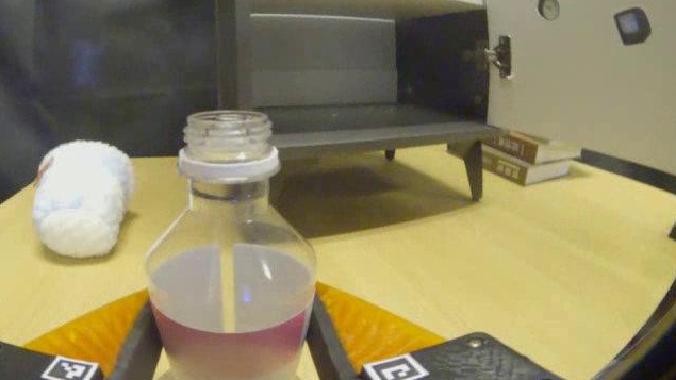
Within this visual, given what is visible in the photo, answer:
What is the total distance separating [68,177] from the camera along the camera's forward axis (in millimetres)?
280

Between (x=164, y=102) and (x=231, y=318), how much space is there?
0.725 metres

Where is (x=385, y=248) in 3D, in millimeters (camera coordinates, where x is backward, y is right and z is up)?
(-423, 63, -84)

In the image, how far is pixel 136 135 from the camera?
2.212 ft

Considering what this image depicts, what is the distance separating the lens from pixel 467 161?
51.9cm

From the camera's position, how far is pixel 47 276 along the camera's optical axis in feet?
0.825

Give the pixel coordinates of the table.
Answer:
(513, 253)

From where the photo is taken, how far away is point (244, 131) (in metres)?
0.099

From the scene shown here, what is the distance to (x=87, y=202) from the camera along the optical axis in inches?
10.76

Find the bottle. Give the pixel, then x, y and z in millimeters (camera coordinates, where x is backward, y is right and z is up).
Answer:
(230, 285), at (-98, -30, -35)

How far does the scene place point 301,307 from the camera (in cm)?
11.2

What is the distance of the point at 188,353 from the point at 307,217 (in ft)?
1.268

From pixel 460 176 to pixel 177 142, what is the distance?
25.06 inches

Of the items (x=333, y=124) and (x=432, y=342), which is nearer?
(x=432, y=342)

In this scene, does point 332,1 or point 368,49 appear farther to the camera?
point 368,49

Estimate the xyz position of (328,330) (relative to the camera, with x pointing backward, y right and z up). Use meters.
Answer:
(-0.113, 0.000, -0.057)

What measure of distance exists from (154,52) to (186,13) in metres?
0.129

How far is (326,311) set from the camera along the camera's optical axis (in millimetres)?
126

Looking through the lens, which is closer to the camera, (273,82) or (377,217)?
(377,217)
